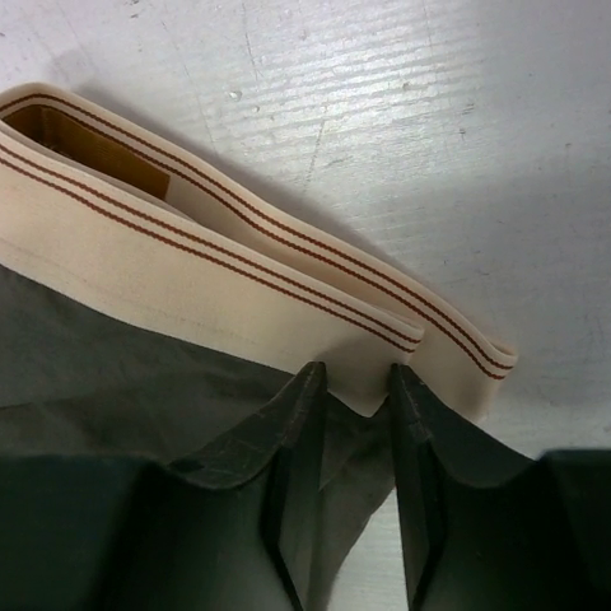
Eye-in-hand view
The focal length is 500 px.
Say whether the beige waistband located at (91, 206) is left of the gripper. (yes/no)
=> Yes
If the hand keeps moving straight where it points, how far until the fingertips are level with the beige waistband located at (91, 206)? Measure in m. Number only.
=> 0.023
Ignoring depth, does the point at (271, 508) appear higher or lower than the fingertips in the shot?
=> Lower
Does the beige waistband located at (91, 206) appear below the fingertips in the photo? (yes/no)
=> No
